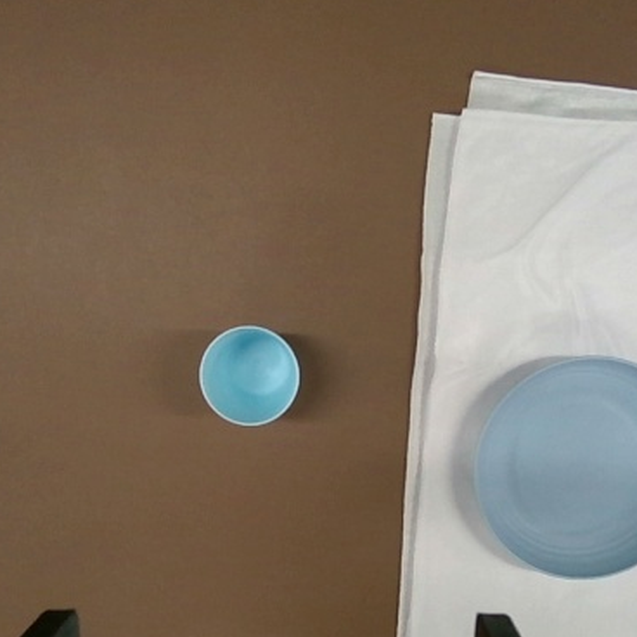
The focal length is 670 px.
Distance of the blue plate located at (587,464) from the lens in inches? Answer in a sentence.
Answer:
The distance from the camera to the blue plate located at (587,464) comes out to 23.4 inches.
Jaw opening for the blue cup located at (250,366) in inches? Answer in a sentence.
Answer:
The blue cup located at (250,366) is approximately 3.3 inches in width.
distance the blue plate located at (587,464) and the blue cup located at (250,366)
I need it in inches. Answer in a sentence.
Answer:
The direct distance between the blue plate located at (587,464) and the blue cup located at (250,366) works out to 12.2 inches.
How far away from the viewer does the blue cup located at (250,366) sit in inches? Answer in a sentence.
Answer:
The estimated depth of the blue cup located at (250,366) from the camera is 23.0 inches.
